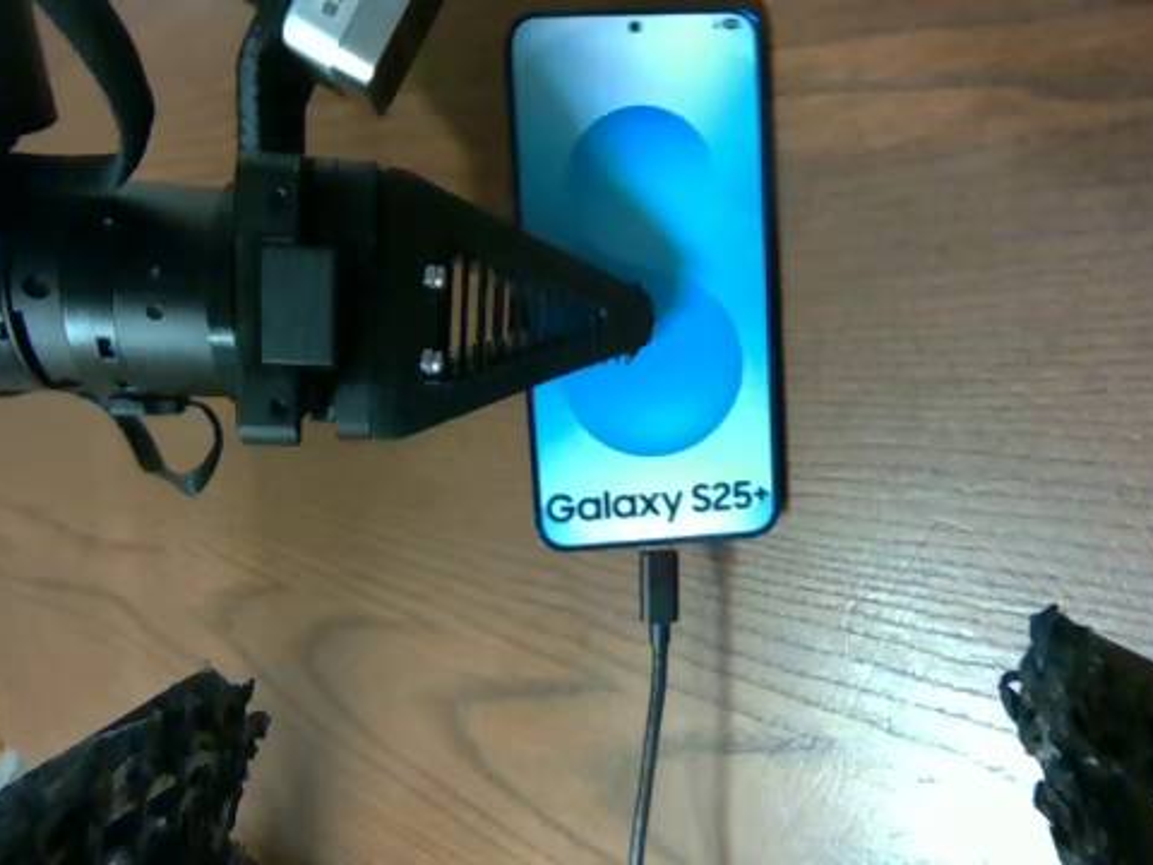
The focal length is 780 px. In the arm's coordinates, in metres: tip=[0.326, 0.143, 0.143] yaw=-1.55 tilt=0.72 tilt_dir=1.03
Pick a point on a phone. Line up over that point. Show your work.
Phone: pixel (642, 166)
Where the gripper would land: (930, 525)
Gap right in the picture ~ -0.077 m
Gap up in the picture ~ 0.104 m
Picture right, in the arm's axes = (cos(yaw), sin(yaw)) = (cos(-1.55), sin(-1.55)) = (0.021, -1.000)
Picture up, in the arm's axes = (-sin(yaw), cos(yaw)) = (1.000, 0.021)
Move = gap right * picture right + gap up * picture up = -0.077 * (0.021, -1.000) + 0.104 * (1.000, 0.021) = (0.102, 0.079) m
New position = tip + move = (0.326, 0.143) + (0.102, 0.079) = (0.428, 0.222) m
Length of the move = sqrt(0.102**2 + 0.079**2) = 0.129 m
Lined up before moving (within 0.02 m)? 0.129 >= 0.02, so no
